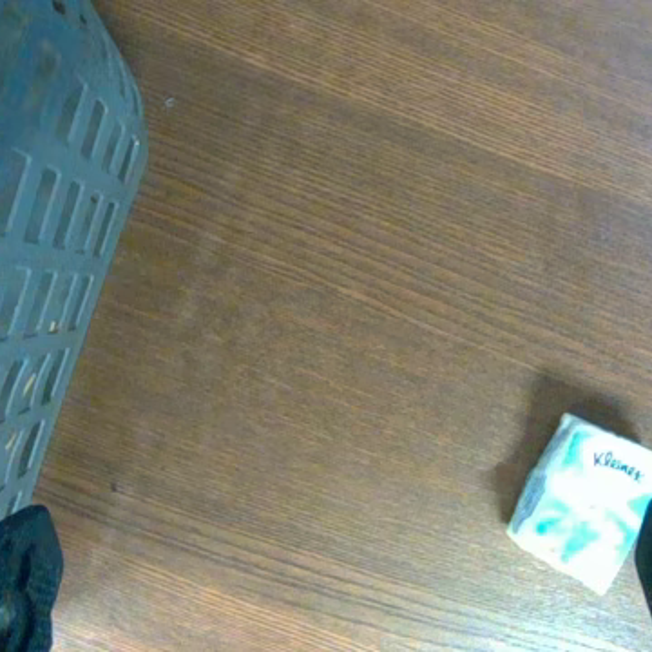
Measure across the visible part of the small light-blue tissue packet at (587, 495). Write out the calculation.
Physical size ≈ 7.3 cm
Opposite edges: (553, 566), (617, 436)
Apparent size = sqrt((617 - 553)^2 + (566 - 436)^2) = 145 px
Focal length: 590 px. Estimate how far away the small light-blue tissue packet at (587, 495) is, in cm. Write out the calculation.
Depth = focal length * physical size / apparent size = 590 * 7.3 / 145 = 29.7 cm
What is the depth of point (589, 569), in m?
0.29
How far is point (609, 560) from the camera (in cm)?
29.4
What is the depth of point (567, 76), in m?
0.33
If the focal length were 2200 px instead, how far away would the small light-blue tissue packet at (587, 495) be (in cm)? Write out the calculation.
Depth = focal length * physical size / apparent size = 2200 * 7.3 / 145 = 110.8 cm
